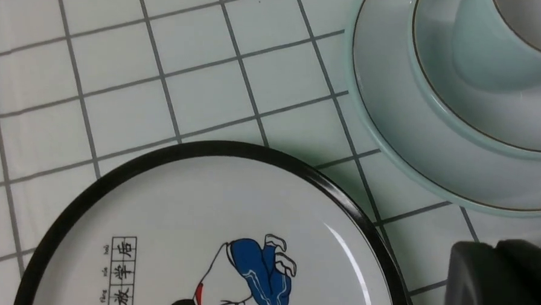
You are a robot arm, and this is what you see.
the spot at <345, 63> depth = 0.311 meters.
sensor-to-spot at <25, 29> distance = 0.330 meters.
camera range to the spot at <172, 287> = 0.281 meters.
